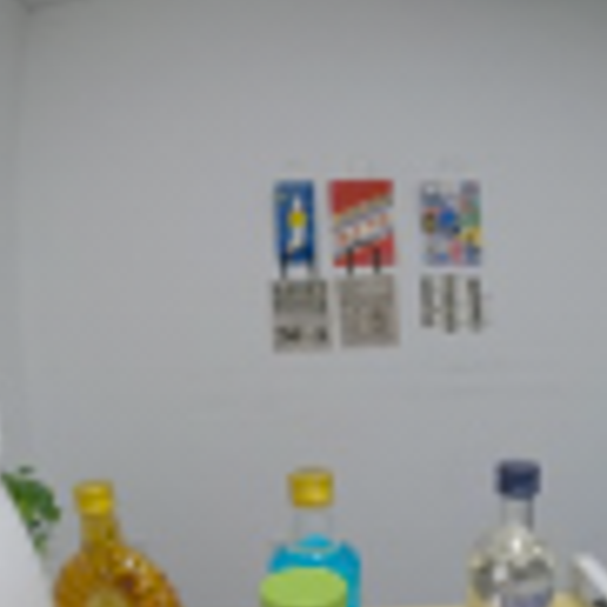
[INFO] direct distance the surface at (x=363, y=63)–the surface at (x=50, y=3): 126.8cm.
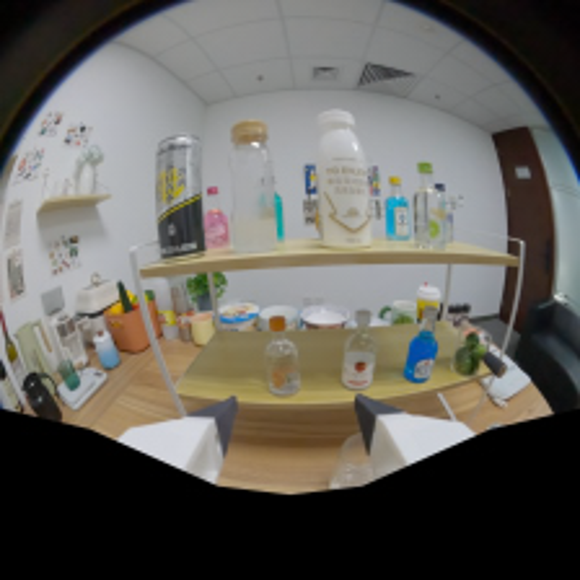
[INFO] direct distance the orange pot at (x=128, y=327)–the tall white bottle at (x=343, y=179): 73.1cm.
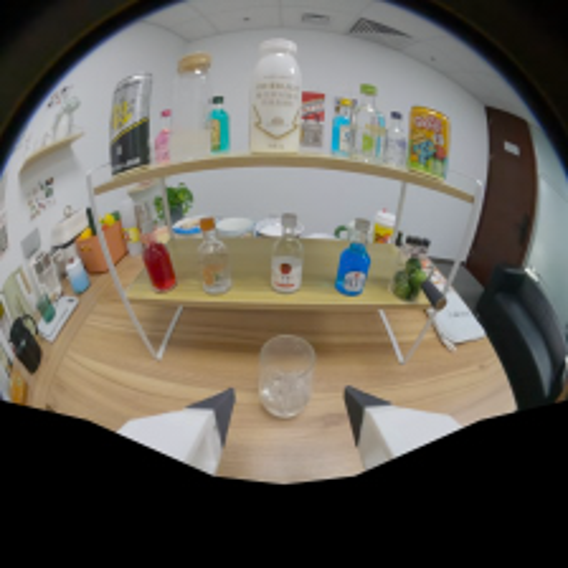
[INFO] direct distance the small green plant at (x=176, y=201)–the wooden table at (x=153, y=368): 122.4cm.
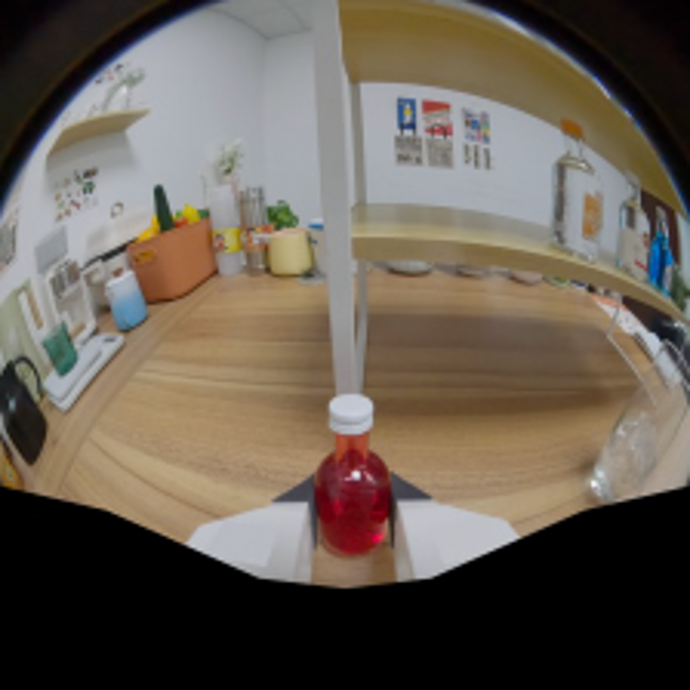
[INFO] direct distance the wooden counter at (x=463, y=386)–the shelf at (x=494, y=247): 17.9cm.
